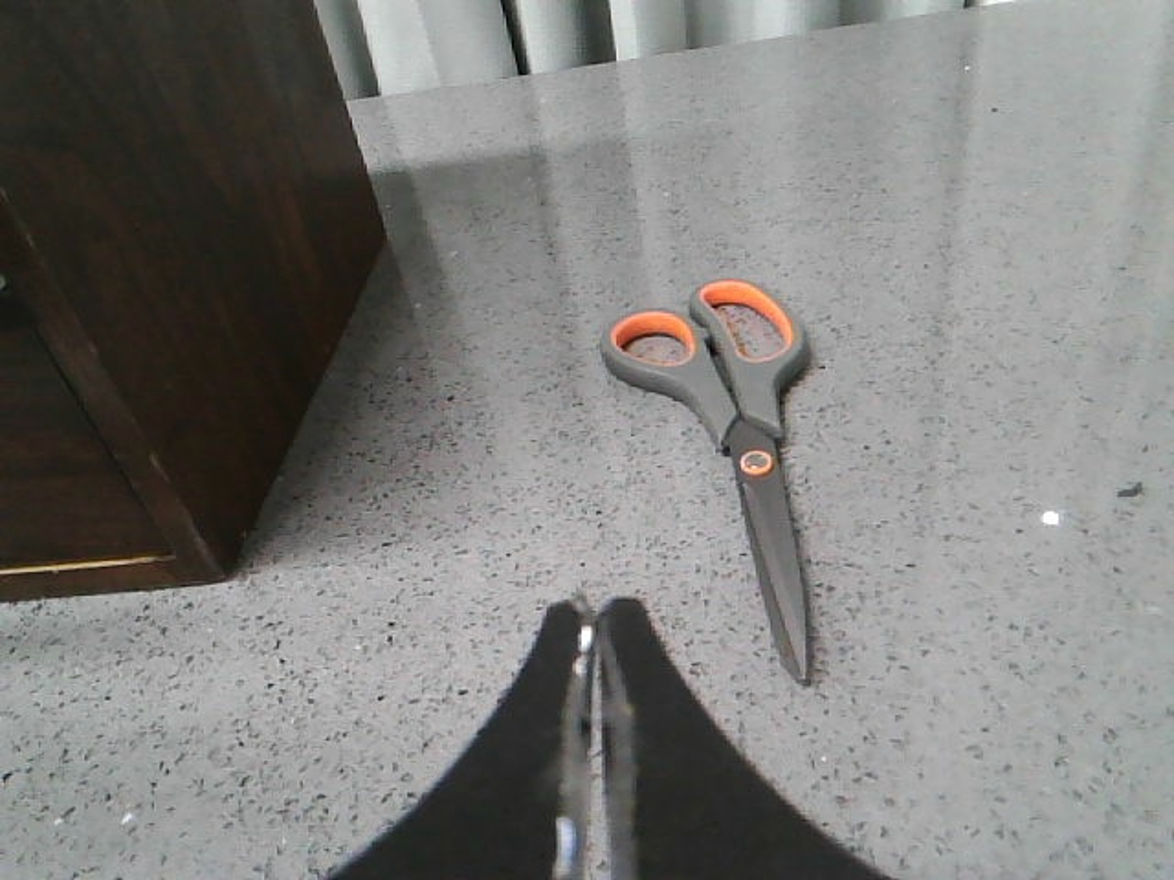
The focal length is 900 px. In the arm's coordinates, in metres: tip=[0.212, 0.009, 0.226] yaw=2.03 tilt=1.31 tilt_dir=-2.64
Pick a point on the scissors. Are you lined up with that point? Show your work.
Scissors: pixel (727, 384)
Spot straight below the gripper: below the picture
Gap right in the picture ≈ 0.036 m
Gap up in the picture ≈ 0.213 m
Picture right, in the arm's axes = (cos(yaw), sin(yaw)) = (cos(2.03), sin(2.03)) = (-0.443, 0.896)
Picture up, in the arm's axes = (-sin(yaw), cos(yaw)) = (-0.896, -0.443)
Move = gap right × picture right + gap up × picture up = 0.036 × (-0.443, 0.896) + 0.213 × (-0.896, -0.443) = (-0.207, -0.062) m
Target = tip + move = (0.212, 0.009) + (-0.207, -0.062) = (0.005, -0.053) m
Distance to move = √((-0.207)² + (-0.062)²) = 0.216 m
Lined up (within 0.02 m)? 0.216 ≥ 0.02, so no
